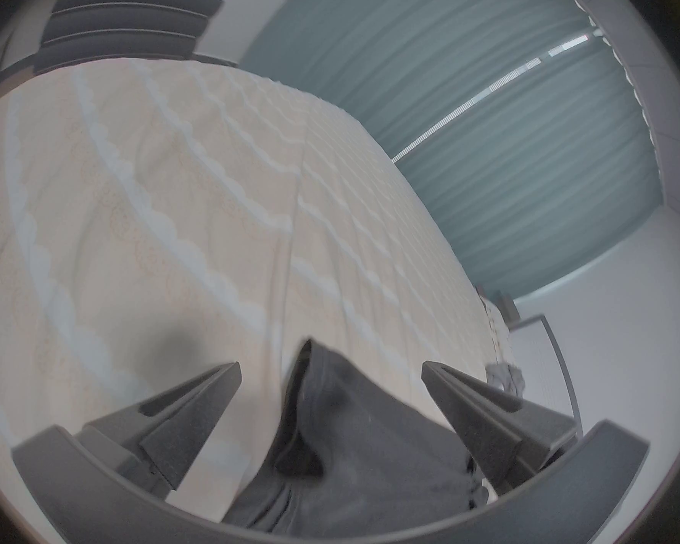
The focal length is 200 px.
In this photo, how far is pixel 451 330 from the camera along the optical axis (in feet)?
1.43

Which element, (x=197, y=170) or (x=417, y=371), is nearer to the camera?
(x=197, y=170)

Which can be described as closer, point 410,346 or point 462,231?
point 410,346

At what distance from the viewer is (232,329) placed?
0.11 m

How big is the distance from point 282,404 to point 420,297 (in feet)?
1.03

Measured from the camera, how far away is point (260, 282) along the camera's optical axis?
134 millimetres

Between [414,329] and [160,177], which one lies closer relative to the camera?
[160,177]

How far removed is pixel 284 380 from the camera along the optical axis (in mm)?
113

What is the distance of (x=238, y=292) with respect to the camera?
118 mm

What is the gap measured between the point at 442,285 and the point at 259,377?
54.6 cm

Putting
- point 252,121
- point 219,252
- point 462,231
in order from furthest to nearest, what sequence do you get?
point 462,231, point 252,121, point 219,252

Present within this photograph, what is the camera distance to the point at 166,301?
0.276ft

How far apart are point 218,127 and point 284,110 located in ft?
0.69

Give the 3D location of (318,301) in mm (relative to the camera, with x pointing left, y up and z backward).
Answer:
(18, -25, -169)

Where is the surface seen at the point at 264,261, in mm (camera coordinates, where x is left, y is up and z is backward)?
(57, 8, -143)

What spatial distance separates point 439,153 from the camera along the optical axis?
118.3 centimetres

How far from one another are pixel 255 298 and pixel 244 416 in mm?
73

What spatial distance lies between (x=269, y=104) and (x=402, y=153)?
1258 millimetres

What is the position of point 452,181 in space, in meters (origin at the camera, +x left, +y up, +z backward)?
(-0.822, 0.652, -1.255)

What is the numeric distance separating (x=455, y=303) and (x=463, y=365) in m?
0.22

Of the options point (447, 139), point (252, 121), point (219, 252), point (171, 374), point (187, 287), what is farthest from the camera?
point (447, 139)

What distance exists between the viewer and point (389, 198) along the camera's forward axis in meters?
0.50

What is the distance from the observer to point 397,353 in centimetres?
22.6
